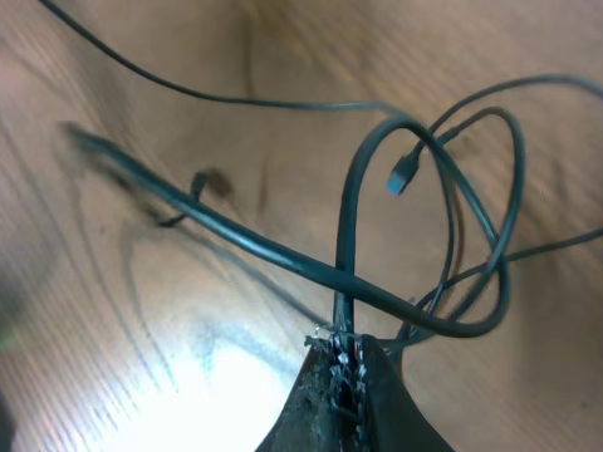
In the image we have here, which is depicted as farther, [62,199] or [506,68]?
[62,199]

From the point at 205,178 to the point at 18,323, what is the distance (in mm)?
191

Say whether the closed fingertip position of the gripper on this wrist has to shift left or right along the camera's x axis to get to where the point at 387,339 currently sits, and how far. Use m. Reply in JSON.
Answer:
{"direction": "right", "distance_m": 0.053}

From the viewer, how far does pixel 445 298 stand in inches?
11.24

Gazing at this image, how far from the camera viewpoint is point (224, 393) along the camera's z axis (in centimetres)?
29.9

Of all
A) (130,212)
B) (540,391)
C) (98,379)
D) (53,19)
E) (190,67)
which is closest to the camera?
(540,391)

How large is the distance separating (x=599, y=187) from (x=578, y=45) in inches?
5.07

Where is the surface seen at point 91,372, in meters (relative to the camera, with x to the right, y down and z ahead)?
(-0.160, 0.112, 0.324)

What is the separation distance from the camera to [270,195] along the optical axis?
336 millimetres

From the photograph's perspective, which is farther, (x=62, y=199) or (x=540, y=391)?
(x=62, y=199)

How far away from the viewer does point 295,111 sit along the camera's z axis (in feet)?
1.16

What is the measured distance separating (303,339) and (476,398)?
4.91 inches

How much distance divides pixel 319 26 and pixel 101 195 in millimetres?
248

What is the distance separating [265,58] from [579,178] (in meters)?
0.28

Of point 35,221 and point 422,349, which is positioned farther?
point 35,221

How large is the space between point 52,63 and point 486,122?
420 millimetres

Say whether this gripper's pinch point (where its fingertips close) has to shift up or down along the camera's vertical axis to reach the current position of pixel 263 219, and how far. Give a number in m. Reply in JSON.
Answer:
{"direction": "up", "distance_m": 0.040}

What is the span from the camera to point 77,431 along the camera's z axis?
0.31 meters

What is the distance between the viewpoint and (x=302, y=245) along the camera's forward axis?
0.32 m

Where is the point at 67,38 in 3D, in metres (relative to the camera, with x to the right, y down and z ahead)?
(-0.237, -0.191, 0.431)

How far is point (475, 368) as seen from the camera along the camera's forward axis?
0.27 meters

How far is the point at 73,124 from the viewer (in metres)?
0.40

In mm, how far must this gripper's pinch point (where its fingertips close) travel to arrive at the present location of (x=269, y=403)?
218

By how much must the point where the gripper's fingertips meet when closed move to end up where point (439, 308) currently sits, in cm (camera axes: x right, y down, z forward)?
(9.1, 2.4, 19.0)

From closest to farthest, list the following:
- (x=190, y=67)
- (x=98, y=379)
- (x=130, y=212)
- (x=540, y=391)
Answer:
(x=540, y=391) → (x=98, y=379) → (x=130, y=212) → (x=190, y=67)

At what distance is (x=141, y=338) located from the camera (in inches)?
12.75

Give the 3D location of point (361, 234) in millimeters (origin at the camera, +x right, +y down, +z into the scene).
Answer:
(46, 6, 311)
